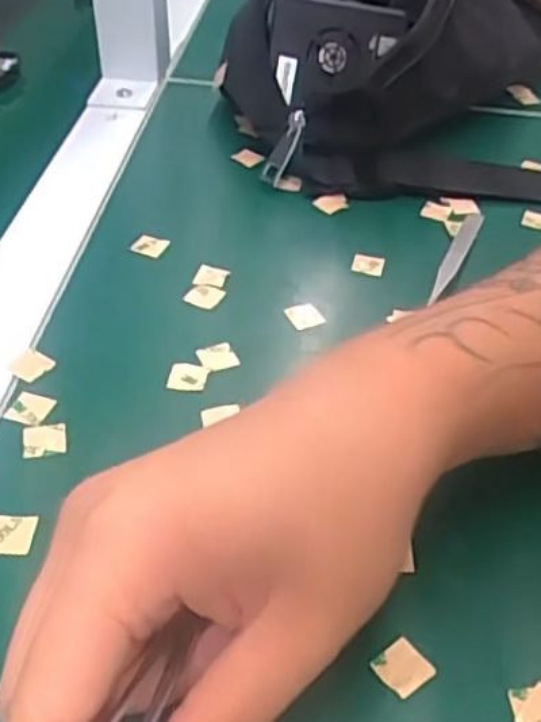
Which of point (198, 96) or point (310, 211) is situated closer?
point (310, 211)

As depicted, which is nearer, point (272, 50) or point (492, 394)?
point (492, 394)

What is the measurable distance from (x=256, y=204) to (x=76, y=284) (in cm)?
12.1

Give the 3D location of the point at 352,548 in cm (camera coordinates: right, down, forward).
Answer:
(2.0, 4.6, 19.3)

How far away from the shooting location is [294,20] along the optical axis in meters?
0.44

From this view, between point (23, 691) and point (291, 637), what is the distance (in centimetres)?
6.0

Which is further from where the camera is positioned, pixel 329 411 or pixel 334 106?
pixel 334 106

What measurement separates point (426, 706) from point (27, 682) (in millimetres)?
120

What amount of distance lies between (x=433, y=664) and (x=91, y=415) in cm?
15.9

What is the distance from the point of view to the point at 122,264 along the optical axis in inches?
15.42

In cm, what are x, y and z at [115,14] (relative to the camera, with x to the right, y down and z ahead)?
(-10.1, -22.8, 52.6)

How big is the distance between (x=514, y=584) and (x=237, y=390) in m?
0.13

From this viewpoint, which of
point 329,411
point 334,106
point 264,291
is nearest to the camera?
point 329,411

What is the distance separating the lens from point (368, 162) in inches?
17.59

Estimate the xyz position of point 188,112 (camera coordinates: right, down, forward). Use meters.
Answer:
(-0.052, -0.161, 0.516)

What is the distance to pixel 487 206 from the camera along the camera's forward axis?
446mm

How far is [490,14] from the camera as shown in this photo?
0.52 meters

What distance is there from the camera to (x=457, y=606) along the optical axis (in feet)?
0.83

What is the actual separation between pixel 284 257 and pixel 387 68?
0.12 metres

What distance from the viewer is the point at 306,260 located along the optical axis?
0.40 m

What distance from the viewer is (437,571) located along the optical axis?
26.1cm

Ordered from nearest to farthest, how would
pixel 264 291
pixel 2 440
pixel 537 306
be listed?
pixel 537 306 → pixel 2 440 → pixel 264 291

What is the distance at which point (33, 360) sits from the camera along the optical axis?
0.33 metres
